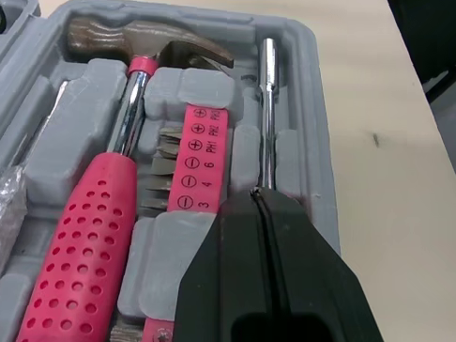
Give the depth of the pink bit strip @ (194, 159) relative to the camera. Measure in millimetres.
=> 114 millimetres.
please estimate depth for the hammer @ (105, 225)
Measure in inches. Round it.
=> 4 inches.
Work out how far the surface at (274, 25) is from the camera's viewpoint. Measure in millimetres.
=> 164 millimetres.
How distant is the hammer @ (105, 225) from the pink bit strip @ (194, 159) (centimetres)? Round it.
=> 3 centimetres.
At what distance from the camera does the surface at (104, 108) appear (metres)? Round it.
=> 0.13 metres.
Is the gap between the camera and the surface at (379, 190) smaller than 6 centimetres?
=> No.
